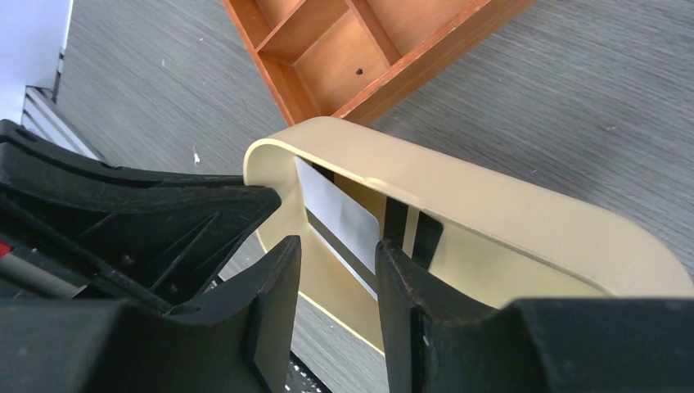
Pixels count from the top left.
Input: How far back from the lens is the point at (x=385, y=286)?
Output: ~111 mm
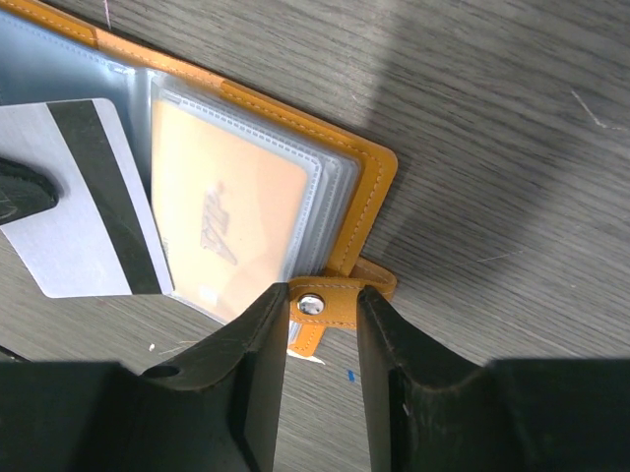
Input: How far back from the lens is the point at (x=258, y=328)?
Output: ~100 mm
